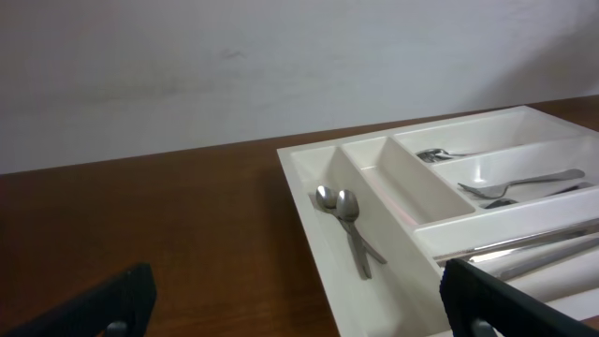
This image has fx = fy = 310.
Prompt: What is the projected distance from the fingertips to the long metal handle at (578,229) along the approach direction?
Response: 18.9 cm

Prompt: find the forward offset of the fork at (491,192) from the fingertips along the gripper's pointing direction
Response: 27.0 cm

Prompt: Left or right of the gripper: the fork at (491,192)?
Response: Right

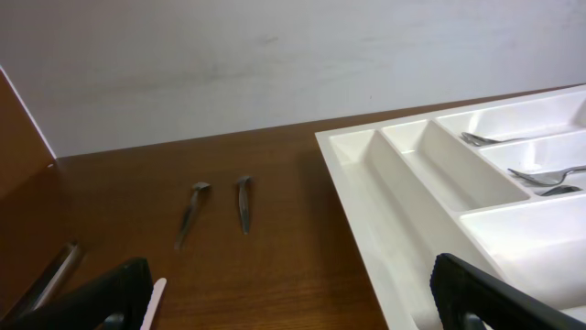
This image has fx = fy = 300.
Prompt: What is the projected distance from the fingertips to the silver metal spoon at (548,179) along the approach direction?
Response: 24.5 cm

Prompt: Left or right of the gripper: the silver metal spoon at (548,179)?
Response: Right

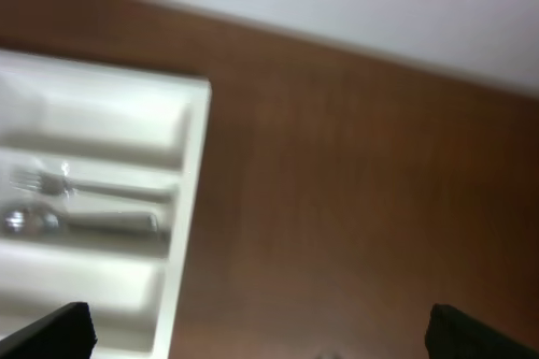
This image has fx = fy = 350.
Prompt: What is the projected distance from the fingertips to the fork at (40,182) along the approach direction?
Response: 33.1 cm

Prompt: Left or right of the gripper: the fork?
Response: Left

